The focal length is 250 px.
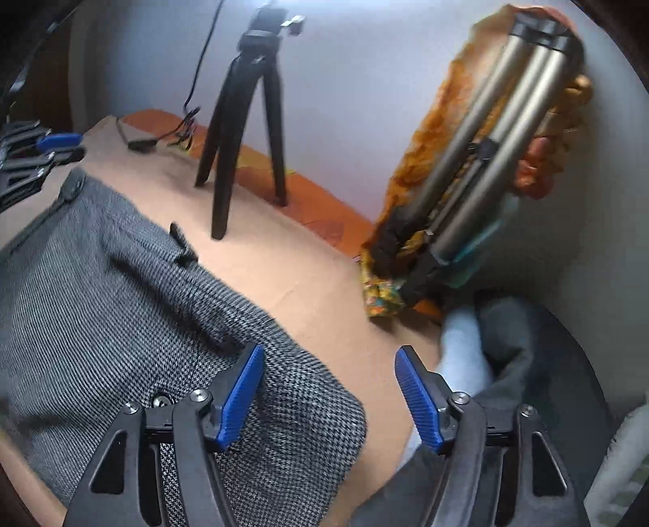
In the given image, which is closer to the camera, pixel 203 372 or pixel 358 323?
pixel 203 372

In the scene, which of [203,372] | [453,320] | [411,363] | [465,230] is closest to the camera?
[411,363]

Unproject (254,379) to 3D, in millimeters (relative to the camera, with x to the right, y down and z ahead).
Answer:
(-31, 46, 98)

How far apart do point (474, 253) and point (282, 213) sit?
0.190 metres

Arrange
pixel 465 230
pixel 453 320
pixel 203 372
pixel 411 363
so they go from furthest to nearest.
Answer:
pixel 453 320, pixel 465 230, pixel 203 372, pixel 411 363

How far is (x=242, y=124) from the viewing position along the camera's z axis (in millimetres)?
179

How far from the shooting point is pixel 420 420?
0.240 feet

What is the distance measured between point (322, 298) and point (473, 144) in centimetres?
17.7

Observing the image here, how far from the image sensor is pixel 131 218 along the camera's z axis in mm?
150

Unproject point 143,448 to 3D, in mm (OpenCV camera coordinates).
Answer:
(-56, 54, 47)

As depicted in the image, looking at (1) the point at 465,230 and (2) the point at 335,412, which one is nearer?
(2) the point at 335,412

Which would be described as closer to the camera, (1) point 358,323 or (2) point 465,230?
(2) point 465,230

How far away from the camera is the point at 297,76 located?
0.656ft

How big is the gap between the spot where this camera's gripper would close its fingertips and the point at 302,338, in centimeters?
6.4

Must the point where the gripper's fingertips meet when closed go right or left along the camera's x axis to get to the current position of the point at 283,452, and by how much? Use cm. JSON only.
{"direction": "left", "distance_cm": 2.2}

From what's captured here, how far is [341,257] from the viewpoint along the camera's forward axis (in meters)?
0.245

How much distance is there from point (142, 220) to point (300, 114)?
0.630 feet

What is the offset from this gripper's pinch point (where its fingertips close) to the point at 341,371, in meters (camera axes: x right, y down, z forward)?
(0.010, 0.039, 0.053)

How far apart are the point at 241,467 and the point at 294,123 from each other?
0.308 metres

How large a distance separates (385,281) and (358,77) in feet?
0.631

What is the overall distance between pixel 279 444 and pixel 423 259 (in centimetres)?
16.7

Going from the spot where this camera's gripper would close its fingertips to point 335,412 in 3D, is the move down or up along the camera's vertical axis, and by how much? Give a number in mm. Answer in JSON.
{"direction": "down", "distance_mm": 26}

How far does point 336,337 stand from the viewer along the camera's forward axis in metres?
0.198

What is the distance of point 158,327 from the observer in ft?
0.413

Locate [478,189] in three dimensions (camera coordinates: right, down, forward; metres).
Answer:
(0.109, -0.060, 0.152)

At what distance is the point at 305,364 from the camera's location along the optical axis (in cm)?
11.6

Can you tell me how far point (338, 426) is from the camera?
97mm
